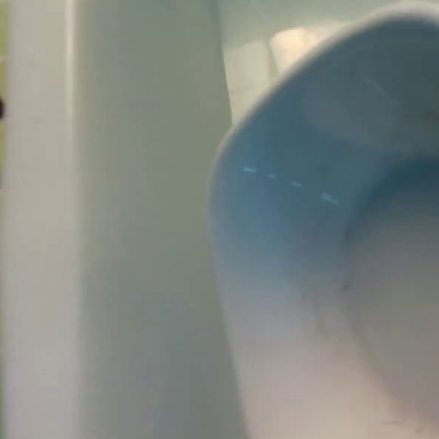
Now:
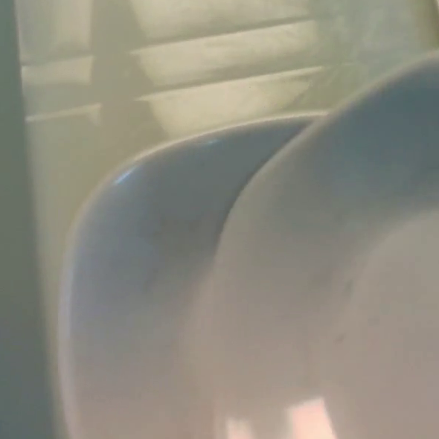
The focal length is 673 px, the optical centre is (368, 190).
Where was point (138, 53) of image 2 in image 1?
hidden
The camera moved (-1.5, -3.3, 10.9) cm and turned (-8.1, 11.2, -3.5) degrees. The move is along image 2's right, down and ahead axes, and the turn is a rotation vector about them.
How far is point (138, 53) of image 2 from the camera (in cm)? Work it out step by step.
In image 1: hidden, so can't triangulate
Estimated depth ≈ 25.4 cm
